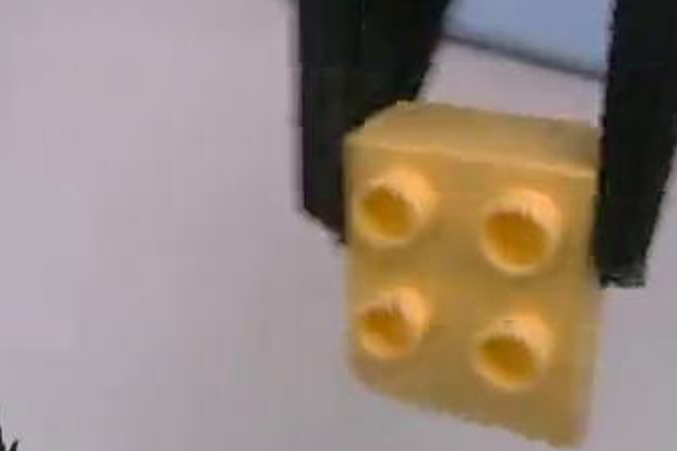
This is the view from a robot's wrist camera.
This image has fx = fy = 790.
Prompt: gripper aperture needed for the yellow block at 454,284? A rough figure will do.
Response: 3 cm.

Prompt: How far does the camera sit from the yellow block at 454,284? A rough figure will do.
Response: 9 cm.

